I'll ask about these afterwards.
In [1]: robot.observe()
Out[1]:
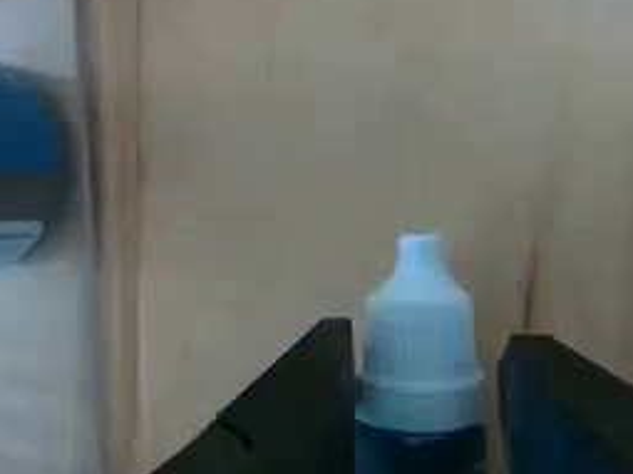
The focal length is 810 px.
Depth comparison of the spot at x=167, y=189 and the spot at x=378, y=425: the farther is the spot at x=167, y=189.
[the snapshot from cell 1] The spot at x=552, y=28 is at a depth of 112 mm.
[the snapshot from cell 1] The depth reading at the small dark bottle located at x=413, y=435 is 100 mm.
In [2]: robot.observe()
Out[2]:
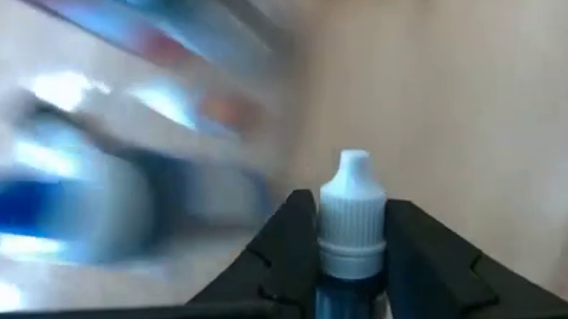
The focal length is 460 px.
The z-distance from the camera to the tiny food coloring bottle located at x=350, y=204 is 90 mm.
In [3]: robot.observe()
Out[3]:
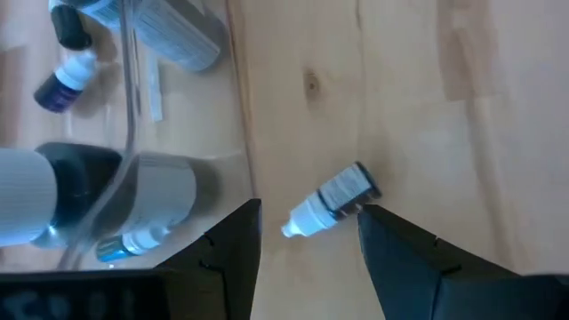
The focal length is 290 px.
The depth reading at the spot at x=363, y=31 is 143 mm.
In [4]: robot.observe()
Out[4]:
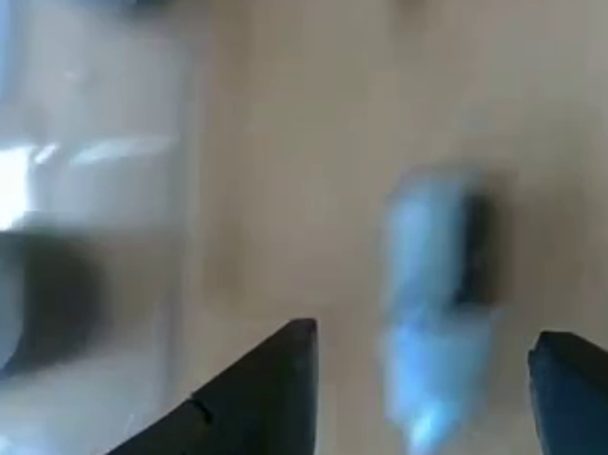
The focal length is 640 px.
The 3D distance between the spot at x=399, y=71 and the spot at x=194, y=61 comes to 47 mm.
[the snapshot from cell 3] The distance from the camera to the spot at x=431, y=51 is 132 mm.
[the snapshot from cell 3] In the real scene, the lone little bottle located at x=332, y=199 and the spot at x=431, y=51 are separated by 83 mm, point to point.
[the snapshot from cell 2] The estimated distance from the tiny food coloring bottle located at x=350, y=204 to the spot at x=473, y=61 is 108 mm.
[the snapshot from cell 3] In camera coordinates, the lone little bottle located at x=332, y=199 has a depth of 124 mm.
